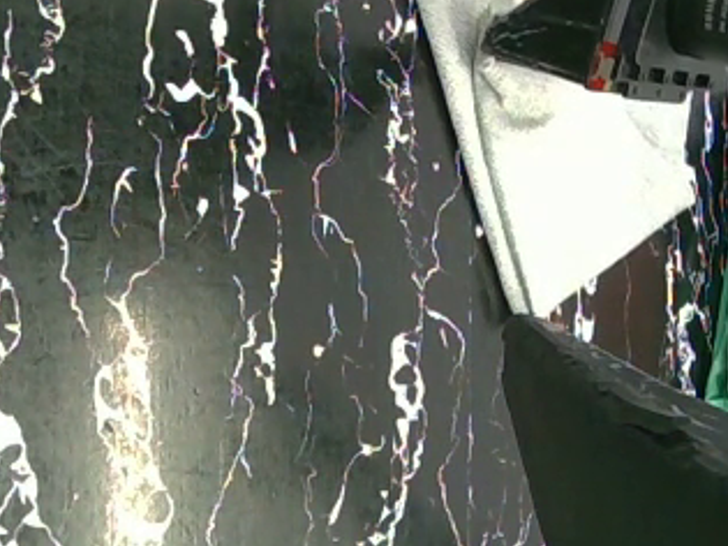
the spot at pixel (669, 188) depth (cm):
66
estimated depth of the spot at pixel (84, 530) (cm):
33
viewer distance to the spot at pixel (10, 195) (cm):
30
the spot at pixel (192, 40) camera depth (cm):
36
3D distance between the spot at pixel (313, 1) and the spot at pixel (361, 503) (cm):
24
larger camera distance the spot at pixel (613, 415) or the spot at pixel (313, 1):
spot at pixel (313, 1)
range to the spot at pixel (361, 503) (cm):
43
